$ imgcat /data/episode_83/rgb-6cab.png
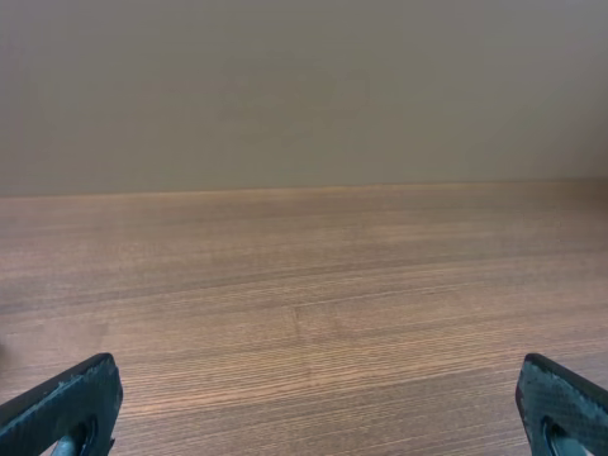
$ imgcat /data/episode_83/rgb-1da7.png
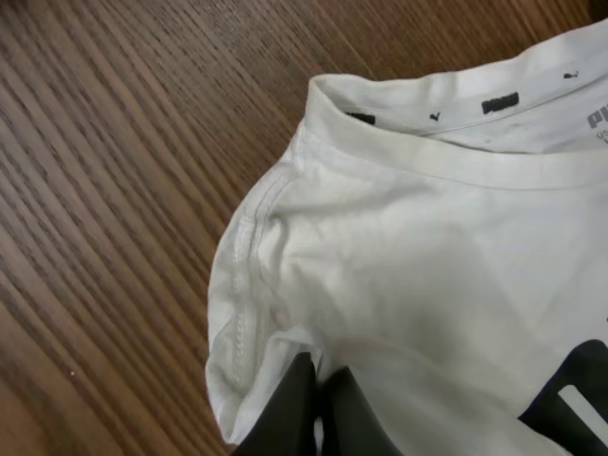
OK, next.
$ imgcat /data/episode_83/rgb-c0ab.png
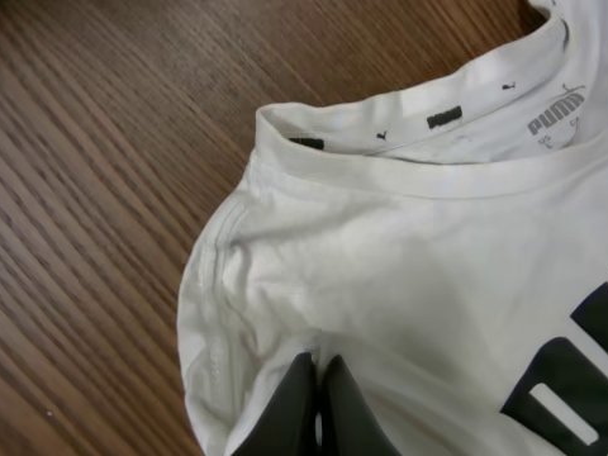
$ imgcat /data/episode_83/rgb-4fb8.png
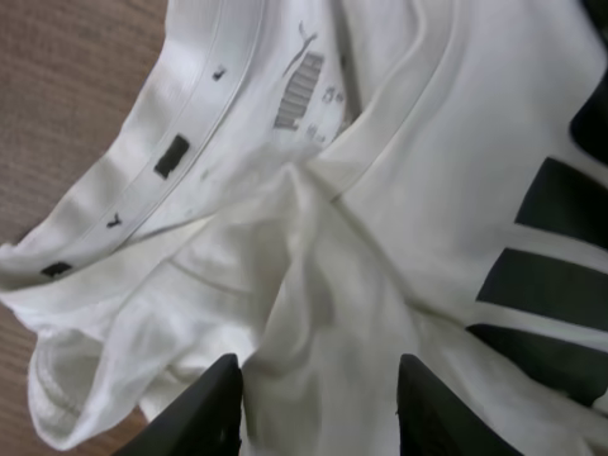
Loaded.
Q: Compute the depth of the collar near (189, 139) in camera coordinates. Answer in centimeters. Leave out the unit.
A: 11.0
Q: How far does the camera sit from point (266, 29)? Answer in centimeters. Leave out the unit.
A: 9.9
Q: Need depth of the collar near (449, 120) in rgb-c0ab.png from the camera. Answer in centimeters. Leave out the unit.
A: 15.7
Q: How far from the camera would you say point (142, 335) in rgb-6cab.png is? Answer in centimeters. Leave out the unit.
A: 35.0
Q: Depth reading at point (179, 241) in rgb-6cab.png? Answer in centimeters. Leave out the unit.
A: 48.2
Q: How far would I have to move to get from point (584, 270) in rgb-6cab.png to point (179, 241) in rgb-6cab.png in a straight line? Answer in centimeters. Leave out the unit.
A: 47.3
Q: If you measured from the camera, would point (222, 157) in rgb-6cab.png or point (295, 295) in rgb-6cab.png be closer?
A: point (295, 295) in rgb-6cab.png
